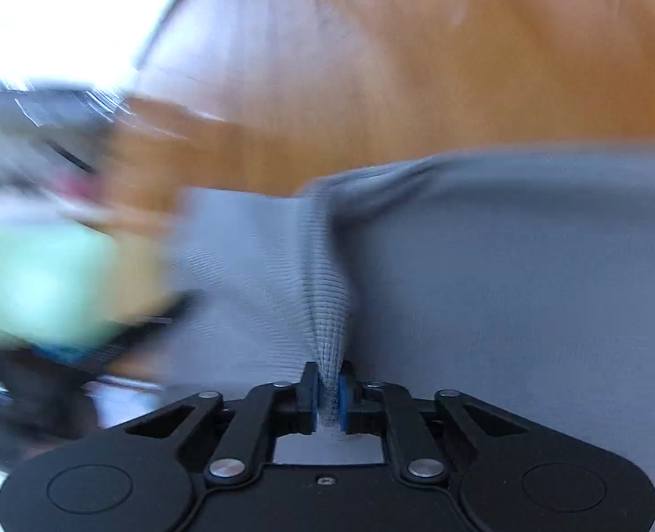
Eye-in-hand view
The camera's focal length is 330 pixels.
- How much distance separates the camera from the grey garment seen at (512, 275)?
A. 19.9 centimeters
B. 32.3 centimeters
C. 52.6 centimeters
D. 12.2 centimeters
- D
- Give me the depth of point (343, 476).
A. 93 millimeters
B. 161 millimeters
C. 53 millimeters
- C
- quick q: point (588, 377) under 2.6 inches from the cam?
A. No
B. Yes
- A
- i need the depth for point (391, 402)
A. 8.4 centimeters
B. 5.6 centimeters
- A
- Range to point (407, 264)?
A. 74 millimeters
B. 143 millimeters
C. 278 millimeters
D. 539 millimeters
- B
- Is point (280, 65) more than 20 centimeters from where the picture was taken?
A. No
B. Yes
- B
